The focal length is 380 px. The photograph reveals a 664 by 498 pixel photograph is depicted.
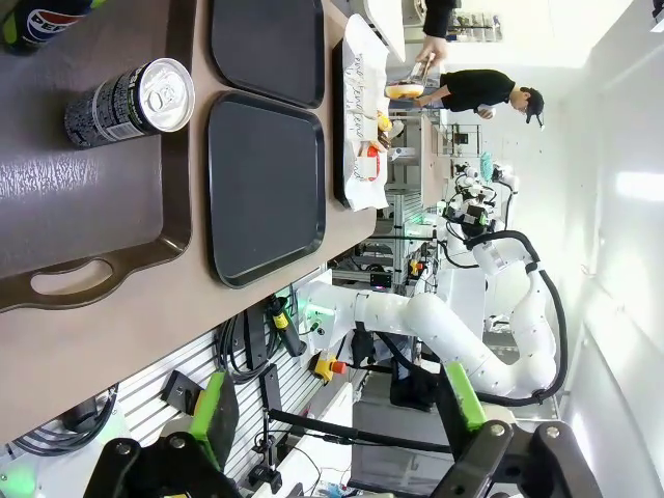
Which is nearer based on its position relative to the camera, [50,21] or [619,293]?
[50,21]

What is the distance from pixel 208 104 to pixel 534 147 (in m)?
4.851

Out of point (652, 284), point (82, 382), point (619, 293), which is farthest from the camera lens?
point (619, 293)

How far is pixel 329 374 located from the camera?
116.9 centimetres

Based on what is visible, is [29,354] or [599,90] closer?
[29,354]

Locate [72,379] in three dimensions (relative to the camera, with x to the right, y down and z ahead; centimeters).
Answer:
(-23.6, 11.4, 27.2)

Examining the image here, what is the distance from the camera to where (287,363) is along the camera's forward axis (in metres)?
0.987

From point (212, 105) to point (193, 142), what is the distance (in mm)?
57

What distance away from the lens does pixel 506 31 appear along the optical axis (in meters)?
3.582

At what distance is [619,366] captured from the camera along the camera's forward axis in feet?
7.853

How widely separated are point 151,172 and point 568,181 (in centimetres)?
501.9

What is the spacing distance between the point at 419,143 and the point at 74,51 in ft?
9.154

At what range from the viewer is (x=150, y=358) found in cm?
36.8

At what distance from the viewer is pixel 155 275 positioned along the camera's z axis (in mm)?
370

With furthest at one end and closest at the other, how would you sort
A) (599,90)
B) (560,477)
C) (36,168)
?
1. (599,90)
2. (36,168)
3. (560,477)

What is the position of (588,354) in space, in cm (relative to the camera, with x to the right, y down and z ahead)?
(264.1, 102.9, 313.9)

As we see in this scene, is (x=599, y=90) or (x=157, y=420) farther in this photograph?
(x=599, y=90)

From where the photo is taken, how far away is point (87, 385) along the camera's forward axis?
0.947ft

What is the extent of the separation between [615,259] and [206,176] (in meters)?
3.591

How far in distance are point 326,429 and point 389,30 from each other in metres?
1.445

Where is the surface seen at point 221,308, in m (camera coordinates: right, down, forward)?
(-0.145, 0.072, 0.479)

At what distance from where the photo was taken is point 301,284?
103.1 cm

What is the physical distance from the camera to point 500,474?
0.283 feet
